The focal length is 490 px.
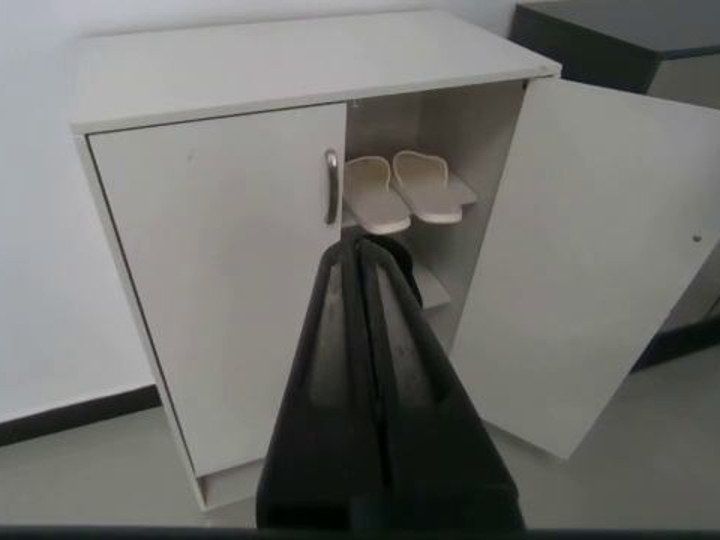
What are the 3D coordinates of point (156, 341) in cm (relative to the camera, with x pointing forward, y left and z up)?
(55.6, 23.8, -8.3)

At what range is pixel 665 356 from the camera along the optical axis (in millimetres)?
1296

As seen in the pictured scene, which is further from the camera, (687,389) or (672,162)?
(687,389)

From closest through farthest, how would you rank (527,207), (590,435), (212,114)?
1. (212,114)
2. (527,207)
3. (590,435)

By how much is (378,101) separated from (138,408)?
78.7cm

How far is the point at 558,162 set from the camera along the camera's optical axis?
60.2cm

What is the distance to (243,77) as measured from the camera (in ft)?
1.560

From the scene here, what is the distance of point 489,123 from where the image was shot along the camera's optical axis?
66.7 cm

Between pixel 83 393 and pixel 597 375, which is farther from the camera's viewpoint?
pixel 83 393

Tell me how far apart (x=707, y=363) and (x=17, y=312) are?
1519 mm

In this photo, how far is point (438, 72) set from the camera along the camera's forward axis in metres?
0.509

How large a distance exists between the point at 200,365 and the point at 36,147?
37.5 centimetres

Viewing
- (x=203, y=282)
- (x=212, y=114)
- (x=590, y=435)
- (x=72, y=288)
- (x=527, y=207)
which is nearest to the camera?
(x=212, y=114)

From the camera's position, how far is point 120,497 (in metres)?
0.894

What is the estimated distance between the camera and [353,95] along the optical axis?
18.43 inches

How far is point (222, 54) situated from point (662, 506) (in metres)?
1.126

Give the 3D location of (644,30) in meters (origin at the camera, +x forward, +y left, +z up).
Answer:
(0.690, -0.374, 0.317)

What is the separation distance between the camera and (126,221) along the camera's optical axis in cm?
45.0

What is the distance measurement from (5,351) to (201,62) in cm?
66.1

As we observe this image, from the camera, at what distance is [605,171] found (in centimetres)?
58.3

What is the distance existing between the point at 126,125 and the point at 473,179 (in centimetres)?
48.8

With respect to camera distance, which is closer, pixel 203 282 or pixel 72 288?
pixel 203 282

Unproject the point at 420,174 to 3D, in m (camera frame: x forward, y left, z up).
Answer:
(0.718, -0.084, 0.137)
